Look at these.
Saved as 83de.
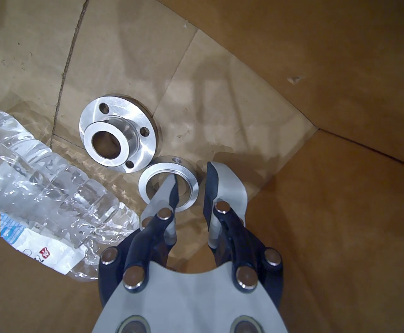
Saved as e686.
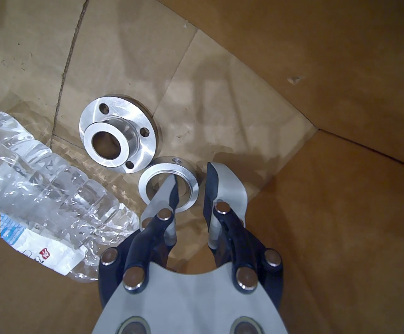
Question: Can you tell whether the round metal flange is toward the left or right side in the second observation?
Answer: left

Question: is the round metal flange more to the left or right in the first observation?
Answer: left

